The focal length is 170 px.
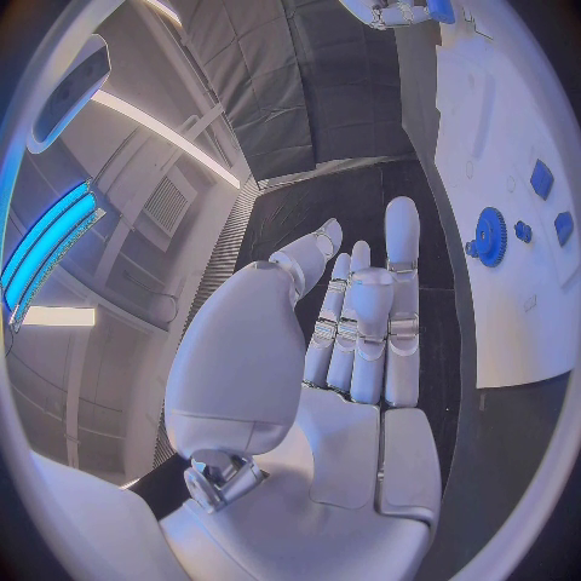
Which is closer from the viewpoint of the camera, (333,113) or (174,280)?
(333,113)

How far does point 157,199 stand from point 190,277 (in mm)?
757

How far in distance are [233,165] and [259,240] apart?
1892 millimetres

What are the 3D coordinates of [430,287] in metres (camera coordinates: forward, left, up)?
(0.590, -0.618, 0.017)

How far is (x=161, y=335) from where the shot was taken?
1.115 m

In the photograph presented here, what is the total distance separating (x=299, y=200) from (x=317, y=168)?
0.355 meters

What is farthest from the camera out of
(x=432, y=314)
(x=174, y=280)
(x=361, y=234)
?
(x=174, y=280)

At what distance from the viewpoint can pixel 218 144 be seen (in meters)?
1.940

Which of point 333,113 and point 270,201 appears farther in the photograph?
point 270,201

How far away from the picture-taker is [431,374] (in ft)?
1.608

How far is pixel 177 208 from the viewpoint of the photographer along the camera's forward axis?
1368mm

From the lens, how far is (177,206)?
1.365 metres

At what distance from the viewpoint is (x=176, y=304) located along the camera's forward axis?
1.158 m

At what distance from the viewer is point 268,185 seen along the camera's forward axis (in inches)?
54.02

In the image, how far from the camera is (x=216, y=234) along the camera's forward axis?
4.536ft

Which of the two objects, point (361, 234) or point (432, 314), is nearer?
point (432, 314)

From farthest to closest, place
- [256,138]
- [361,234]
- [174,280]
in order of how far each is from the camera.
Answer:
1. [174,280]
2. [256,138]
3. [361,234]

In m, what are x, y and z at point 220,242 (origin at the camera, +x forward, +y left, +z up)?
(1.297, 0.613, 0.337)

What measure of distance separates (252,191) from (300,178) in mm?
508

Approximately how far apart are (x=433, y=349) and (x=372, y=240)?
50.4 cm

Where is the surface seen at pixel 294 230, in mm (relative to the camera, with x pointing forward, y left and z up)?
(993, -10, 306)

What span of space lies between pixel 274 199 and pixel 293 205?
229 millimetres

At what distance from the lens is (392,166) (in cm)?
88.9
